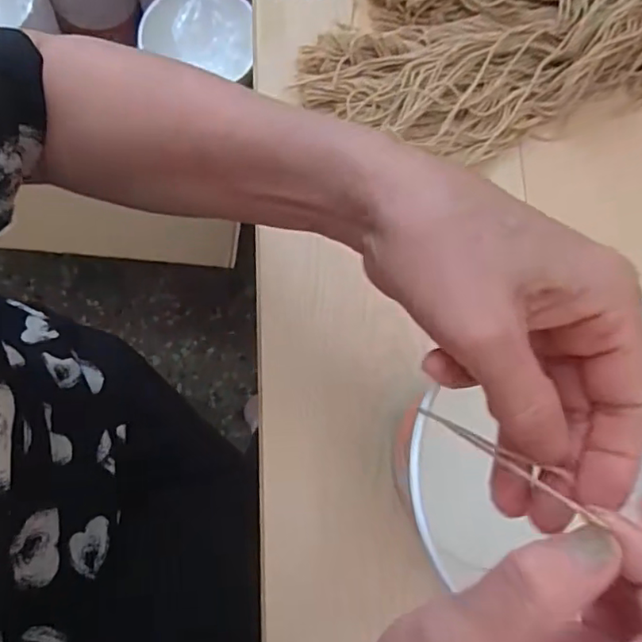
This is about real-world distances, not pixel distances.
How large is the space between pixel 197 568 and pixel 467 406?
29.4 centimetres

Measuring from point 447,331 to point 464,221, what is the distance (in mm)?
39

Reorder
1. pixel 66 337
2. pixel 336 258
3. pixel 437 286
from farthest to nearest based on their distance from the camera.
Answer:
pixel 66 337
pixel 336 258
pixel 437 286

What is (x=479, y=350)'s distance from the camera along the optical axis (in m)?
0.198

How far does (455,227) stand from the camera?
0.205 meters

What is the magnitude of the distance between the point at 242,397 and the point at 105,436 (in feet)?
2.180

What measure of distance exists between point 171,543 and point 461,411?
0.972ft

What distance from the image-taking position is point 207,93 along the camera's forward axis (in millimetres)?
254

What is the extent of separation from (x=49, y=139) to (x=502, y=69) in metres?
0.323

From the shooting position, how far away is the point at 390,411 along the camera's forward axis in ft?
1.324

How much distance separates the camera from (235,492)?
540mm

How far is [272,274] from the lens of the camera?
394mm

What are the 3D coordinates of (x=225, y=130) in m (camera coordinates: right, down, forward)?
(-0.044, -0.084, 0.243)

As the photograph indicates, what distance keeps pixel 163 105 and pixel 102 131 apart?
0.041 metres

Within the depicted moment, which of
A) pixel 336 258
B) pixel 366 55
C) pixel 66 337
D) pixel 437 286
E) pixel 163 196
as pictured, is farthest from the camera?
pixel 66 337

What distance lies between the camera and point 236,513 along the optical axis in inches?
20.81

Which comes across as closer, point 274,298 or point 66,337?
point 274,298

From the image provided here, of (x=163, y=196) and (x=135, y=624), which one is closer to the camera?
(x=163, y=196)

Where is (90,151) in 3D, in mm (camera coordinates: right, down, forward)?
(-125, -91, 282)

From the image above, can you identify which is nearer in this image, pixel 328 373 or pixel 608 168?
pixel 328 373

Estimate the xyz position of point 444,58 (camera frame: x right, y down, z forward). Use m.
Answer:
(0.086, -0.194, 0.430)

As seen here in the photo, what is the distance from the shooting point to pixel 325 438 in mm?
409

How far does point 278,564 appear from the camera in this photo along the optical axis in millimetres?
386
